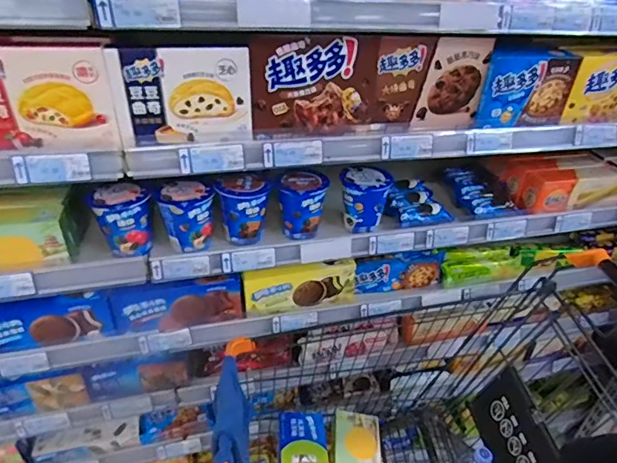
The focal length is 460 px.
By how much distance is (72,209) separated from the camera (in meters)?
0.830

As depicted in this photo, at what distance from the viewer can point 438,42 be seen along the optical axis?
0.713m

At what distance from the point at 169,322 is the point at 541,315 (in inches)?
36.07

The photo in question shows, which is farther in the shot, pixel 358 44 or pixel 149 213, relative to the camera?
pixel 149 213

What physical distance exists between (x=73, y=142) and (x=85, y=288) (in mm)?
267

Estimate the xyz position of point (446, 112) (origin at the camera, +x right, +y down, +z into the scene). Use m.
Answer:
(0.240, -0.206, 0.789)

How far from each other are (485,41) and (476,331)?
70.9 cm

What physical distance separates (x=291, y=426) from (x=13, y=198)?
2.254 ft

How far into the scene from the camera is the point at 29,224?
719 millimetres

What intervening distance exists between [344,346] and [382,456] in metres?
0.250

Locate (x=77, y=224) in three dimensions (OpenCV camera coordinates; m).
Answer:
(-0.401, -0.013, 0.836)

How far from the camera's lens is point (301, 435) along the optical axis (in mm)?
997

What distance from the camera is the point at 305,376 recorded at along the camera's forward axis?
1.020 metres

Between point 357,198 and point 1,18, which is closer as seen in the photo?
point 1,18

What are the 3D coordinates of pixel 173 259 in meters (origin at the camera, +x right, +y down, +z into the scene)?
(-0.228, 0.048, 0.806)

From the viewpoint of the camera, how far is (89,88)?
63.9cm

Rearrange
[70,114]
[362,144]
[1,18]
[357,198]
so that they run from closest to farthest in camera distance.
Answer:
[1,18] < [70,114] < [362,144] < [357,198]

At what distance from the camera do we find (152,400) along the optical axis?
1.005m

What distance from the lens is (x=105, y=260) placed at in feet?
2.602

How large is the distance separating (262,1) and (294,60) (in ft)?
0.335

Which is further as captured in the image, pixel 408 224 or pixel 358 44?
pixel 408 224

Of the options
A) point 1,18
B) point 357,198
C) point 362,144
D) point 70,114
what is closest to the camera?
point 1,18

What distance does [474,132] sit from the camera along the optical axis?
0.790 metres
